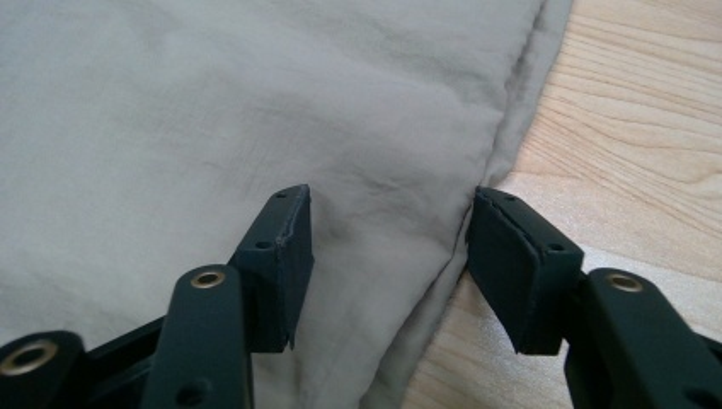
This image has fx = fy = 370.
point [120, 184] camera distance - 11cm
real distance point [324, 365] to point [67, 167] - 10cm
lens-to-point [193, 23] distance - 15cm
camera-to-point [661, 126] distance - 13cm
distant one of point [699, 128], point [324, 365] - Point [699, 128]
point [681, 244] depth - 11cm
